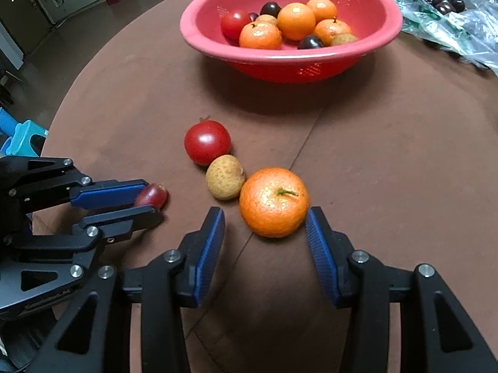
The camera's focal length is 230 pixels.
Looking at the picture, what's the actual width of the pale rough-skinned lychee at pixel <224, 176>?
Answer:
2.4 cm.
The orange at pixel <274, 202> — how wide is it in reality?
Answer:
3.8 cm.
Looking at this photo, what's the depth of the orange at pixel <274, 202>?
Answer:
11.6 cm.
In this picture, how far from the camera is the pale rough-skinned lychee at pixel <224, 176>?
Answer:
13.2 cm.
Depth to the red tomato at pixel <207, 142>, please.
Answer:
14.1 cm.
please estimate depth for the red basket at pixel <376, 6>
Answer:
16.3 cm.
